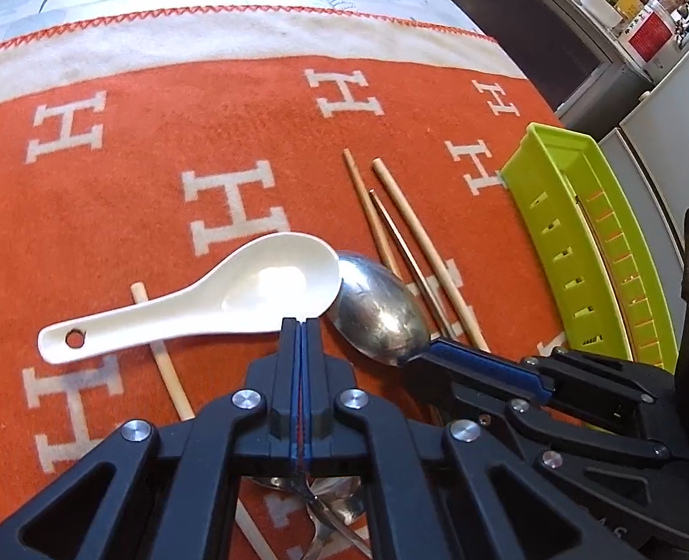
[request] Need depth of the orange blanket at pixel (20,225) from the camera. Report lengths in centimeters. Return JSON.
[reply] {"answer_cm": 11.3}
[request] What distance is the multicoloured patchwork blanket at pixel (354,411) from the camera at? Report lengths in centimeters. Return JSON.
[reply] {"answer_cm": null}
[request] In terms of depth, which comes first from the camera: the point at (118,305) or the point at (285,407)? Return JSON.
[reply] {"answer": "point at (285,407)"}
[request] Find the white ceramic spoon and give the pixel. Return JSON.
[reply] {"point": [207, 301]}
